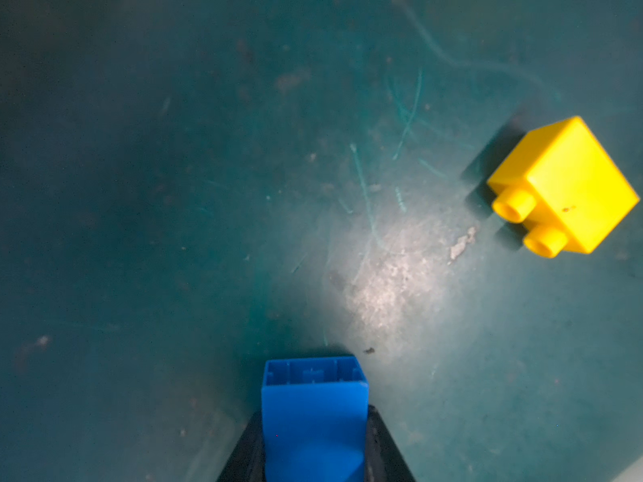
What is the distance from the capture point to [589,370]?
0.349 feet

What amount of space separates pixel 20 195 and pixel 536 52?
15.8cm

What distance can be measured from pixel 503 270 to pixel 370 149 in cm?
6.1

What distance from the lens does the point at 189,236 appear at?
0.273 ft

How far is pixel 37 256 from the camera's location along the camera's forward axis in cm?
7.9

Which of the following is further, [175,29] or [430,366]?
[430,366]

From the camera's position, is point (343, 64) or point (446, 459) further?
point (446, 459)

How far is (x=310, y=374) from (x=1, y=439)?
0.11 metres

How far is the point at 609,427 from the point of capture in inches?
4.40

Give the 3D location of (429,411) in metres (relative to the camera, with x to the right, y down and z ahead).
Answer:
(0.041, 0.061, 0.101)

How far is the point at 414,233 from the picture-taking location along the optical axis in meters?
0.09

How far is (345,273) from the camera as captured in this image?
9.0 centimetres

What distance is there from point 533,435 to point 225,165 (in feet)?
0.50

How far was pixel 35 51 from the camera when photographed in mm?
73

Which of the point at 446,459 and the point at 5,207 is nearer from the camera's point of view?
the point at 5,207

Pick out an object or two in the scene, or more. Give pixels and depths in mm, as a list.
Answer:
- blue brick [313,404]: 76 mm

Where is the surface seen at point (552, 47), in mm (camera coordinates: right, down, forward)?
(70, -55, 88)

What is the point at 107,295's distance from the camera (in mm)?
82
